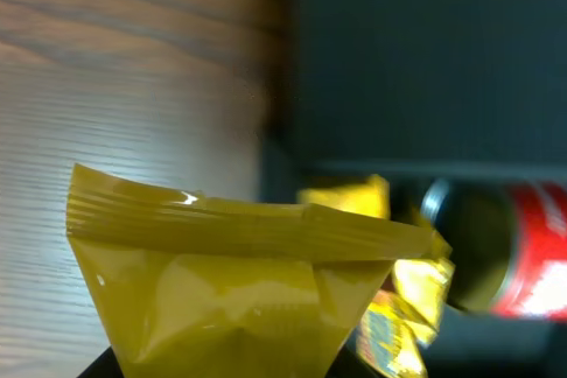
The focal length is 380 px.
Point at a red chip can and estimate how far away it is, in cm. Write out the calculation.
Pixel: (519, 229)
Opposite edges: (508, 316), (511, 186)
Apparent size = √((511 − 508)² + (316 − 186)²) = 130 px
Physical size ≈ 5.4 cm
Distance from the camera = focal length × physical size ÷ apparent size = 380 × 5.4 ÷ 130 = 15.8 cm
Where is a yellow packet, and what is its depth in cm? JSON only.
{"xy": [233, 282], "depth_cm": 6.4}
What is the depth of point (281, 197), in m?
0.205
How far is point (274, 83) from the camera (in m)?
0.184
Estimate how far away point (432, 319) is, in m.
0.186
